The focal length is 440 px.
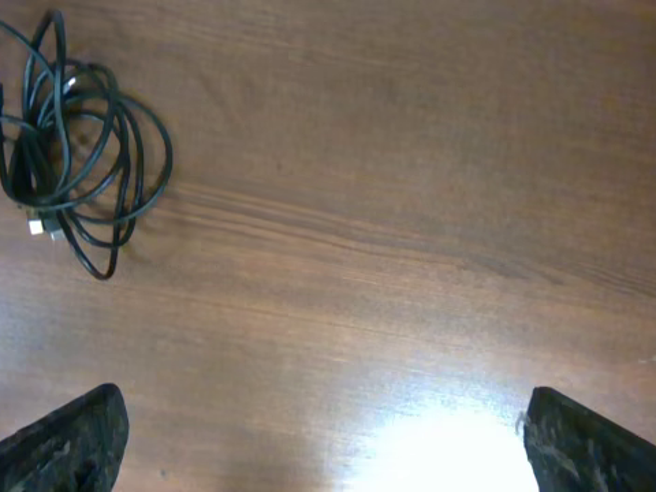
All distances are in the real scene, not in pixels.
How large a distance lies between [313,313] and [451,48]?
0.937 ft

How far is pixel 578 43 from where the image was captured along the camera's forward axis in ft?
1.416

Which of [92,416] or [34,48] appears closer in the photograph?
[92,416]

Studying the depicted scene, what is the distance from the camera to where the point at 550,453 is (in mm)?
85

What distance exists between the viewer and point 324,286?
1.363 ft

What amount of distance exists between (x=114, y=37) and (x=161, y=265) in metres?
0.216

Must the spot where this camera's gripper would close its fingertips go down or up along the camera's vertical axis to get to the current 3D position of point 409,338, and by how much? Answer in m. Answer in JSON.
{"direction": "down", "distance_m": 0.052}

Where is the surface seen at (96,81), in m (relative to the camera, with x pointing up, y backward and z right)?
(0.148, -0.395, -0.208)

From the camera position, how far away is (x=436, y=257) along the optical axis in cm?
42.2

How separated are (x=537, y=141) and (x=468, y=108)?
0.248ft

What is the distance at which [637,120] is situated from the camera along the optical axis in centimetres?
43.4

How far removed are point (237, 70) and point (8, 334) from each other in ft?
1.047

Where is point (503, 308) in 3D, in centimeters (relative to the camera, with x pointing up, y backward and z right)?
(-6.0, -42.5, 16.9)

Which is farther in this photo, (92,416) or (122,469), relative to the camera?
(122,469)

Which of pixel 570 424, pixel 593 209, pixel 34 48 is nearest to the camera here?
pixel 570 424

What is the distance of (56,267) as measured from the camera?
40.3cm

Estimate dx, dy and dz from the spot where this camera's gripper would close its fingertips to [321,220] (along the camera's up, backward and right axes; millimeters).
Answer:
(58, -321, -6)

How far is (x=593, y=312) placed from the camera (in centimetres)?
43.0

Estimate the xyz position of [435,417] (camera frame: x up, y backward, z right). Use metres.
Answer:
(-0.163, -0.421, 0.102)

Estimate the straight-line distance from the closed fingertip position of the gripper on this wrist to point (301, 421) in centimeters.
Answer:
34.5

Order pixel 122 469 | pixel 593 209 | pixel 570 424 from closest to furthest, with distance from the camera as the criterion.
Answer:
pixel 570 424 → pixel 122 469 → pixel 593 209

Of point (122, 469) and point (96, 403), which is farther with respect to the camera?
point (122, 469)

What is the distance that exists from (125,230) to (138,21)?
194 mm

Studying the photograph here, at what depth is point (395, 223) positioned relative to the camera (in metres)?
0.419

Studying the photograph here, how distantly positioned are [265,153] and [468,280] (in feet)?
0.740

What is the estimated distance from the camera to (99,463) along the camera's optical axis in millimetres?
84

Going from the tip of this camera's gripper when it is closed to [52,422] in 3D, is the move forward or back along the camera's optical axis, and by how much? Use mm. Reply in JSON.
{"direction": "back", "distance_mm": 22}
